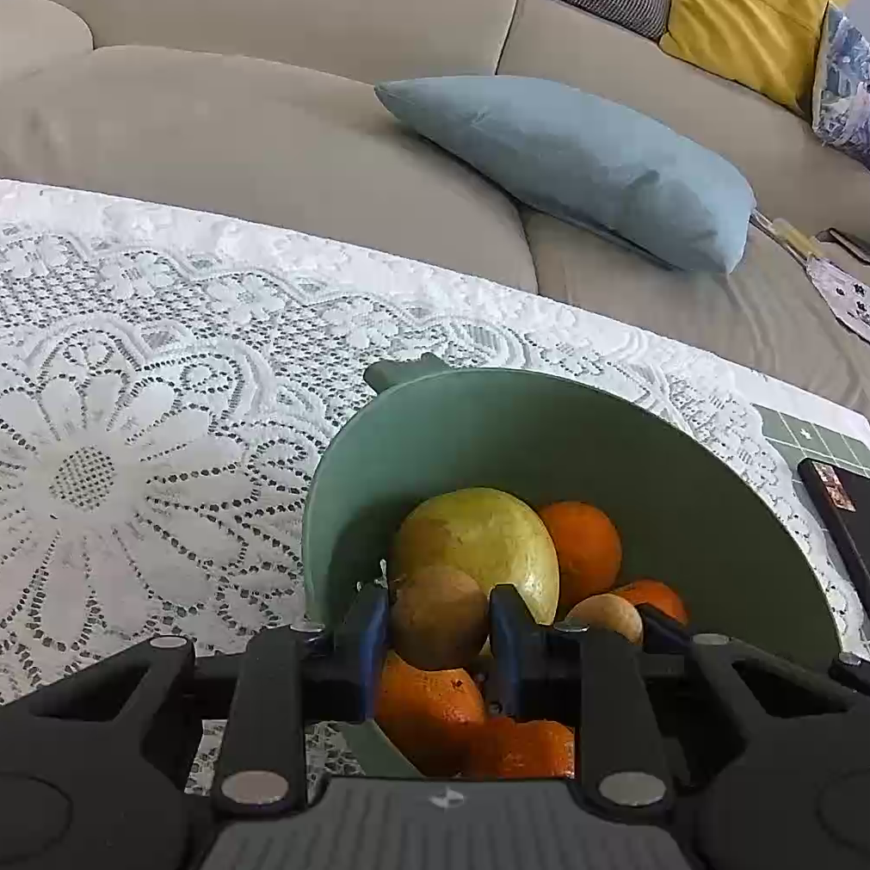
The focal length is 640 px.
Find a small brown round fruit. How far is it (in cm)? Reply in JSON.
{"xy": [437, 622], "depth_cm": 13.8}
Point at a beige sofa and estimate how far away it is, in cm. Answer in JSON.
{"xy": [269, 98], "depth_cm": 67.2}
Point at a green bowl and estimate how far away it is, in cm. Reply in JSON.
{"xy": [579, 434], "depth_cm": 26.7}
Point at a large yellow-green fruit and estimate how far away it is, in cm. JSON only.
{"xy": [486, 536], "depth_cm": 21.3}
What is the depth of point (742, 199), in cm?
70.0
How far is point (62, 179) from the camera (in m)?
0.440
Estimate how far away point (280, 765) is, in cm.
6.4
